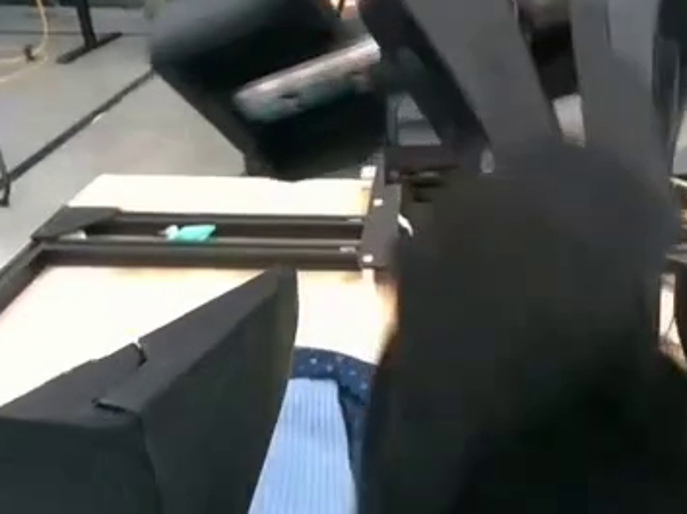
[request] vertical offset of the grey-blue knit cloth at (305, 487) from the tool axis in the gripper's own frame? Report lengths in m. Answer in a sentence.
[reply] The TCP, moving up or down in the end effector's frame to center on the grey-blue knit cloth at (305, 487), needs to go 0.236 metres down.
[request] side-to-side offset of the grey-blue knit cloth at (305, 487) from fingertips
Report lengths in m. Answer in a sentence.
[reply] Relative to the jaws, the side-to-side position of the grey-blue knit cloth at (305, 487) is 0.088 metres left.
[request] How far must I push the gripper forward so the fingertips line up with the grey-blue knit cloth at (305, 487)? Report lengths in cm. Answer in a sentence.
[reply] Along the gripper's pointing direction, the grey-blue knit cloth at (305, 487) lies ahead of the fingertips by 18.8 centimetres.
